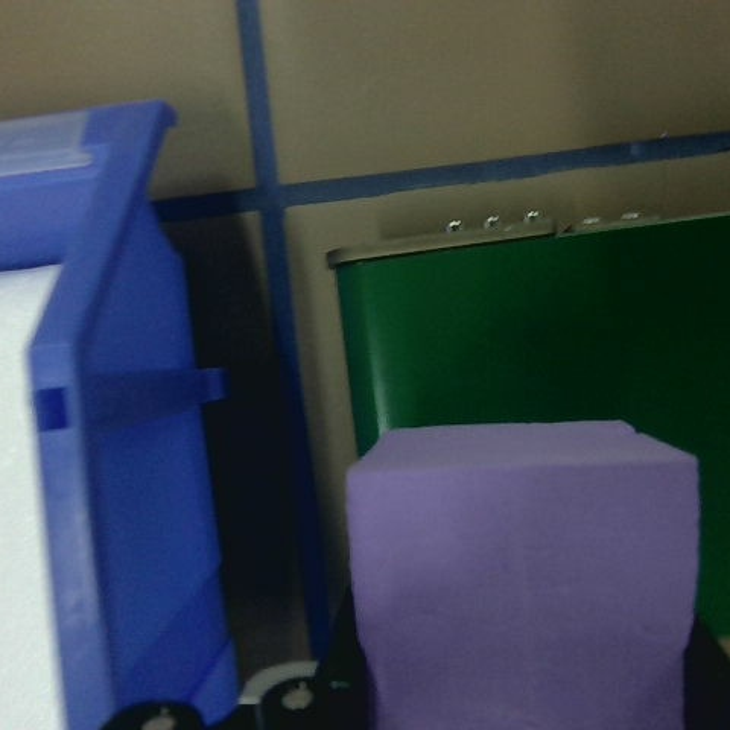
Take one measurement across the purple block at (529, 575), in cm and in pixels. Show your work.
Actual size ~ 5.9 cm
Opposite edges: (353, 575), (695, 575)
Size in the image = 695 - 353 = 342 px
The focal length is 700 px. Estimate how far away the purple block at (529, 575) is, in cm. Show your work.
Depth = focal length * actual size / size in the image = 700 * 5.9 / 342 = 12.1 cm
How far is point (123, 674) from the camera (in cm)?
18.6
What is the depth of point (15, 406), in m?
0.27
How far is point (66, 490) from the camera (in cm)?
17.4
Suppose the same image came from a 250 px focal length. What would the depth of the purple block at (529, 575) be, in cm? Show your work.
Depth = focal length * actual size / size in the image = 250 * 5.9 / 342 = 4.3 cm
